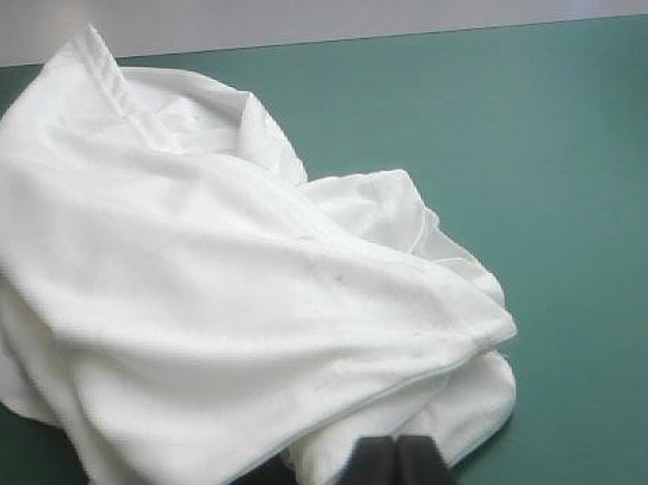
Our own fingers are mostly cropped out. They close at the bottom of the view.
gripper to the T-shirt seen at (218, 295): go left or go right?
left
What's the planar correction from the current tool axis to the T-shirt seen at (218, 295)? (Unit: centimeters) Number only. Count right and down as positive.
-7.4, 2.9
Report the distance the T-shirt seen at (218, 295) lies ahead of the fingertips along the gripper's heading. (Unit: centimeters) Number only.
17.5
